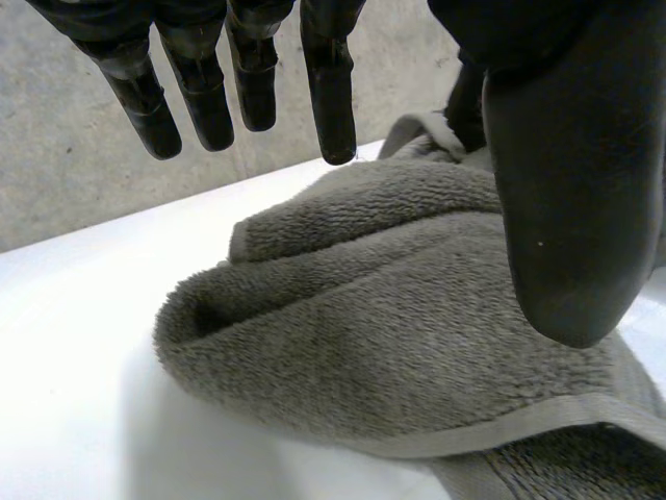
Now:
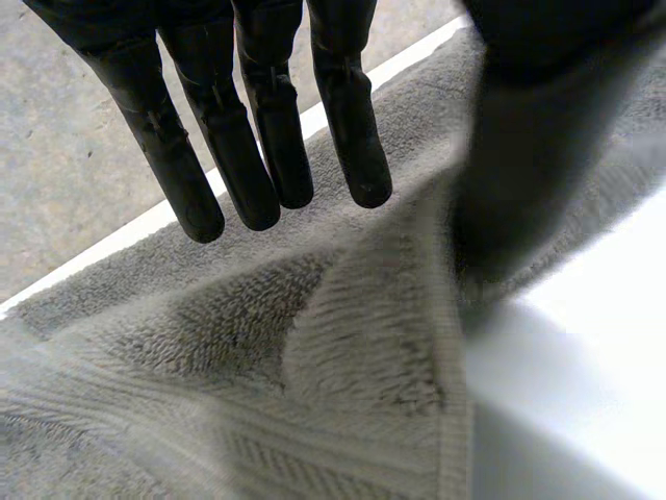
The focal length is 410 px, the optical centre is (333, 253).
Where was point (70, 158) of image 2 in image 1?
[47, 149]
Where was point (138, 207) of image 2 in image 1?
[103, 214]
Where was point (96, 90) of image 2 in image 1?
[95, 91]
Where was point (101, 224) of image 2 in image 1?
[59, 221]
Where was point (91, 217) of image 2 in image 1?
[50, 211]
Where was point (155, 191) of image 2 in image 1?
[126, 201]
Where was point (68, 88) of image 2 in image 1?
[66, 81]
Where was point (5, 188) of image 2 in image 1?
out of view
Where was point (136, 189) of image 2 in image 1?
[107, 195]
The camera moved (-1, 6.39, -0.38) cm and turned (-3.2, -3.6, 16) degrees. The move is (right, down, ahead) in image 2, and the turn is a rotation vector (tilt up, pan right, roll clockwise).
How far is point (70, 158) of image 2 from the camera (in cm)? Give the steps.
Same point in image 1: (47, 149)
Lens distortion: small
Without the rotation = (47, 149) rotated by (3.2, 3.6, -16) degrees = (61, 207)
Parallax in y = 207 - 158 = 49 px
Pixels from centre = 207 - 253 = -46 px
Depth = (focal length · move down - pixels from centre · move ahead) / parallax = (410 · 6.39 - (-46) · (-0.38)) / 49 = (2619.9 - 17.48) / 49 = 2602.42 / 49 = 53.1 cm
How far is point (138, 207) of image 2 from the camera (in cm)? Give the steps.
Same point in image 1: (103, 214)
Lens distortion: small
Without the rotation = (103, 214) rotated by (3.2, 3.6, -16) degrees = (130, 252)
Parallax in y = 252 - 207 = 45 px
Pixels from centre = 252 - 253 = -1 px
Depth = (focal length · move down - pixels from centre · move ahead) / parallax = (410 · 6.39 - (-1) · (-0.38)) / 45 = (2619.9 - 0.38) / 45 = 2619.52 / 45 = 58.2 cm
